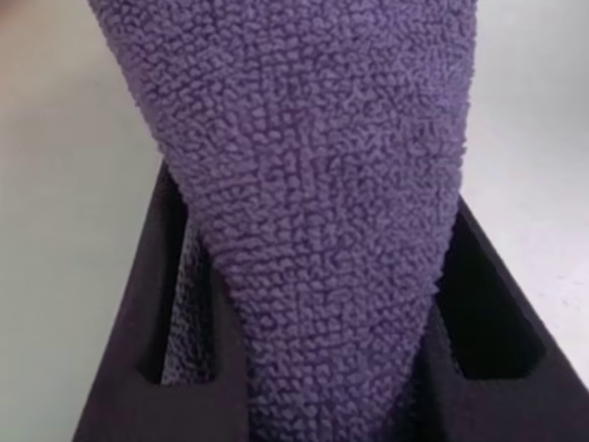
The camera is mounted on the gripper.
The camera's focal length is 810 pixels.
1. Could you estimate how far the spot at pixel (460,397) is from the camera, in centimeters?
Approximately 7.1 centimeters.
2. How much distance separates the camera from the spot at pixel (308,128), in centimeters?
Approximately 7.4 centimeters.
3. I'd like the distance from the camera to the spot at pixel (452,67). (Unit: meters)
Approximately 0.084 meters.
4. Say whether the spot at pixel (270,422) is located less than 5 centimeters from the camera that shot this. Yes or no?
No.
